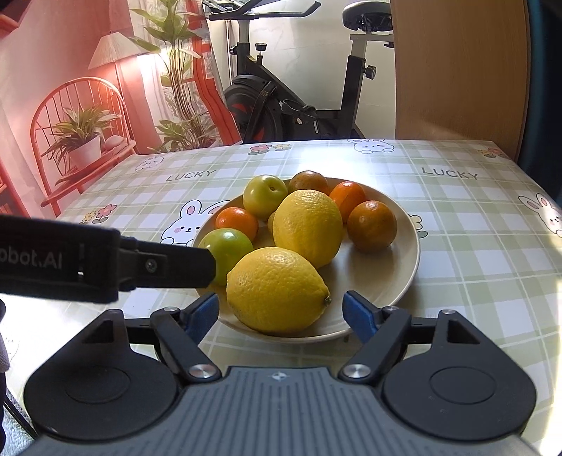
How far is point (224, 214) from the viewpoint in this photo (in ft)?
0.765

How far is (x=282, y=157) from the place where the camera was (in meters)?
0.407

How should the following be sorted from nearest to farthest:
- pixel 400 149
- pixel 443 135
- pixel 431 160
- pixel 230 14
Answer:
pixel 431 160 < pixel 400 149 < pixel 443 135 < pixel 230 14

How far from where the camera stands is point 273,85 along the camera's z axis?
1017mm

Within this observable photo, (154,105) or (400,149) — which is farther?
(154,105)

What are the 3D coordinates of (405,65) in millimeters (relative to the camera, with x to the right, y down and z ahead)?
(270, -356, 430)

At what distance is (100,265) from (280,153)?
1.269 ft

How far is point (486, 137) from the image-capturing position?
399 millimetres

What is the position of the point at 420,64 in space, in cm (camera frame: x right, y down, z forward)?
(29.6, -35.0, 40.6)

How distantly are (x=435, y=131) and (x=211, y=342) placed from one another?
23.10 inches

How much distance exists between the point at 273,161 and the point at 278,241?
0.232 metres

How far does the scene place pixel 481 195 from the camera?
0.253 meters

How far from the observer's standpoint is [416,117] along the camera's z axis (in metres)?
0.493

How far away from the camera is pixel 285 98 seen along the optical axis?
3.395ft

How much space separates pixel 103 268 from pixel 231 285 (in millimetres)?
77

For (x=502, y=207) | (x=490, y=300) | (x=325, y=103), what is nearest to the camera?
(x=490, y=300)

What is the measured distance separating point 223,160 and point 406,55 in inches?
17.43

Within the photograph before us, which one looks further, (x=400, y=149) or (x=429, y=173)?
(x=400, y=149)

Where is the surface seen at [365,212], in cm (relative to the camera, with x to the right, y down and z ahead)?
(6.7, -1.5, 19.3)

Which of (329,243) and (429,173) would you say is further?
(429,173)

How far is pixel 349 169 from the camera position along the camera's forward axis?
34.0 centimetres

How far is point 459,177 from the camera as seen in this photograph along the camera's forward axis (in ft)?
0.955

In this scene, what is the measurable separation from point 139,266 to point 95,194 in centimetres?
47.5
